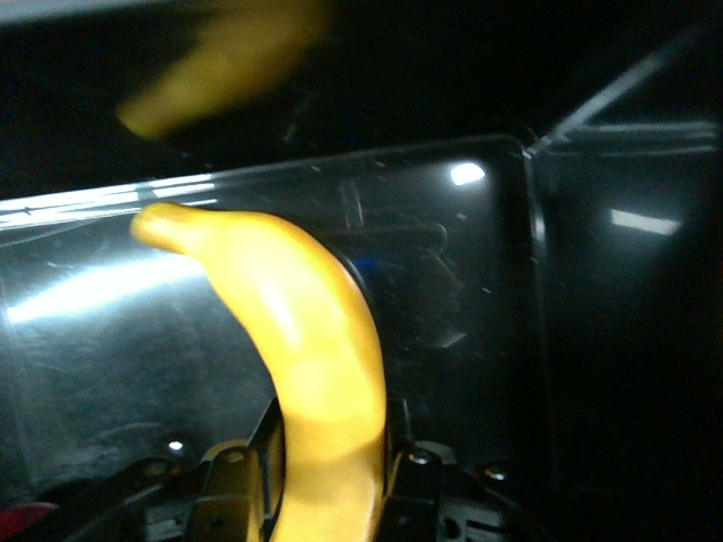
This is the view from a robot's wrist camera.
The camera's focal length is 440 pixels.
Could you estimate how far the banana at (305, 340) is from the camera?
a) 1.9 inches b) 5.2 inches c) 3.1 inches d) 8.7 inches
b

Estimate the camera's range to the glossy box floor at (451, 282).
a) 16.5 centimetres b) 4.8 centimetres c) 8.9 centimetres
a

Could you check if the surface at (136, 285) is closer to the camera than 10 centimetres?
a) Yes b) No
b

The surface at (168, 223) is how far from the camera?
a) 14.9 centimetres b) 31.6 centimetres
a

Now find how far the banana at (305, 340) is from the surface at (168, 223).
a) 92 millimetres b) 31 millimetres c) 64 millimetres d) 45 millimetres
c

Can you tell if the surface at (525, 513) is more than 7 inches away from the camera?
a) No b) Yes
a

